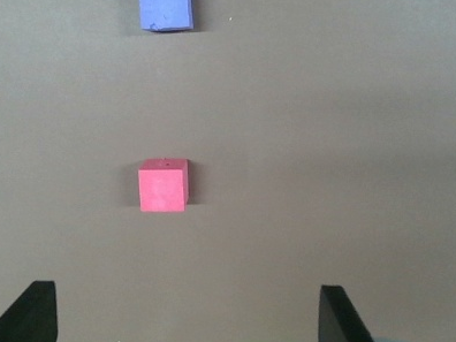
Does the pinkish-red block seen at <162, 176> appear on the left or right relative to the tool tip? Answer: My answer: left.
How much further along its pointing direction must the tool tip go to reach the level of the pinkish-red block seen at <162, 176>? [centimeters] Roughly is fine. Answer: 43 centimeters.
